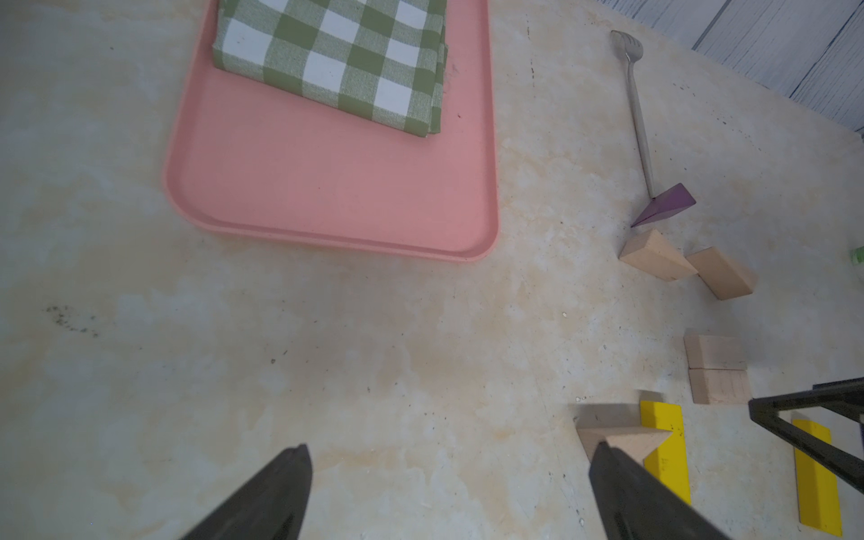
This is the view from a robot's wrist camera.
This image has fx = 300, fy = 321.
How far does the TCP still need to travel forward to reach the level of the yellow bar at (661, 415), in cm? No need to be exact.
11cm
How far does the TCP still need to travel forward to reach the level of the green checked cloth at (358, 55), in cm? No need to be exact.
21cm
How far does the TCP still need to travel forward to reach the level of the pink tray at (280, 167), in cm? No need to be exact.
15cm
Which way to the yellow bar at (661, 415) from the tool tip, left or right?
right
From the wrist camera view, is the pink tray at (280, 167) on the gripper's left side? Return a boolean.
true
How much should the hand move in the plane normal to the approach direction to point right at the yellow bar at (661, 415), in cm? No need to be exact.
right: 18cm; down: 11cm
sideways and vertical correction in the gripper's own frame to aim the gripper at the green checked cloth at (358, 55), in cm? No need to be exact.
left: 6cm; up: 13cm
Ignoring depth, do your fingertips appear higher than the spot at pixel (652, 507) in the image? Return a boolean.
true
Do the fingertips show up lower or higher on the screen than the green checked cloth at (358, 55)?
lower
